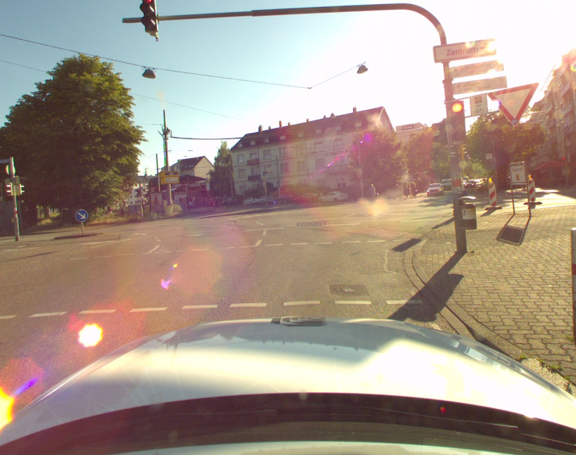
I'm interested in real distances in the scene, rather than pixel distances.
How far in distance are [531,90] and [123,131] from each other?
32.9 metres

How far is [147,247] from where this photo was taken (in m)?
10.7

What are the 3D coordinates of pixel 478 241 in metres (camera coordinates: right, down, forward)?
(4.48, 0.32, 7.90)

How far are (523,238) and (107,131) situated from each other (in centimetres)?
3394

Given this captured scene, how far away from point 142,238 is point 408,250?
34.0 feet

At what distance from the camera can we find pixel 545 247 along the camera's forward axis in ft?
21.3

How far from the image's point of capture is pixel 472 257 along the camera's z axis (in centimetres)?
648

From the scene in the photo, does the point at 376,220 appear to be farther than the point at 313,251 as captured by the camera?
Yes

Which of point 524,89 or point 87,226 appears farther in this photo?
point 87,226

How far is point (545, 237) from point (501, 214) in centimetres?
523

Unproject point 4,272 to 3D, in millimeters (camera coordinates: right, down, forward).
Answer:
(-7039, 1076, 8685)

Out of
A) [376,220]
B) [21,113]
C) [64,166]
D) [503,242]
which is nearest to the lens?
[503,242]

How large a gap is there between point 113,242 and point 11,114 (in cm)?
2293

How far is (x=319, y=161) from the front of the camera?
2737 inches

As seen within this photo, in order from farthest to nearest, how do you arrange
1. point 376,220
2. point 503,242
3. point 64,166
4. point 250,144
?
1. point 250,144
2. point 64,166
3. point 376,220
4. point 503,242

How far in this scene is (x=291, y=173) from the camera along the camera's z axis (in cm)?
7328

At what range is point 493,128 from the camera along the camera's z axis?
38.9m

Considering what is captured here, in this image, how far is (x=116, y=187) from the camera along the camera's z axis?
31922mm

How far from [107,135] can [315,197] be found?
27.3 meters

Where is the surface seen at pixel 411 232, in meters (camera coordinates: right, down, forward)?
(3.83, 0.13, 10.40)

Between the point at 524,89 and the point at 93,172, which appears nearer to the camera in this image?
the point at 524,89

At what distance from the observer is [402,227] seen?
454 inches

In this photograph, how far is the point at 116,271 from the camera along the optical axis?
7.56m
